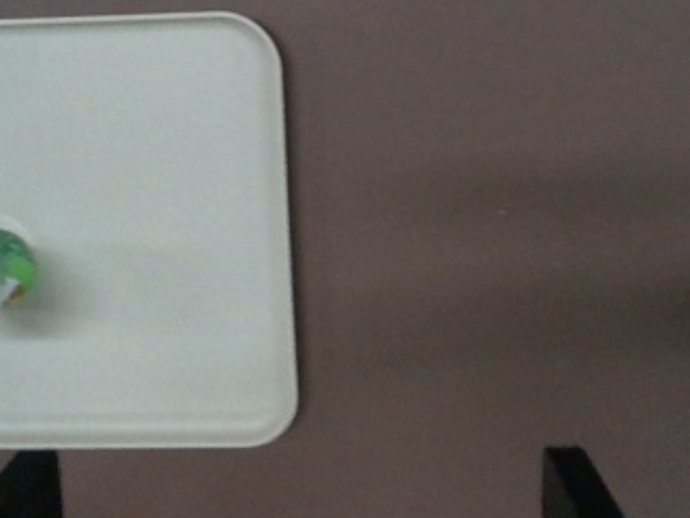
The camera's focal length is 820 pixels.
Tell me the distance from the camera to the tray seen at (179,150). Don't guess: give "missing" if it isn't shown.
~48.5 centimetres
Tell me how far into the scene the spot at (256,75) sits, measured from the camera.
~47.0 centimetres
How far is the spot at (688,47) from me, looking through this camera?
~45.8 centimetres
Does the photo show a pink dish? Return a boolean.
false
